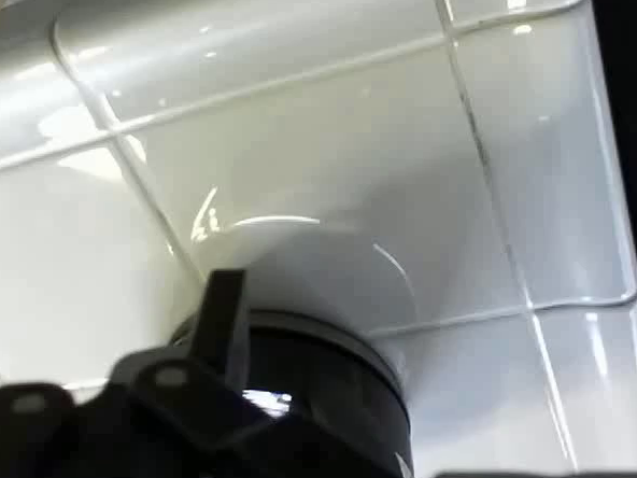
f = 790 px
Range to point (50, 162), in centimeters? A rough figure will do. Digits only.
36

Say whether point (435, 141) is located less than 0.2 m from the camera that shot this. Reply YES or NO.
NO

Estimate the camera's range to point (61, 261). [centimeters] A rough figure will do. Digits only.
40

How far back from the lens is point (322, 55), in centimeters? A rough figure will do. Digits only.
31

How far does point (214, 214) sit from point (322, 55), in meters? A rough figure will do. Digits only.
0.10

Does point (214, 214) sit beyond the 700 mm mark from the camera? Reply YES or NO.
NO

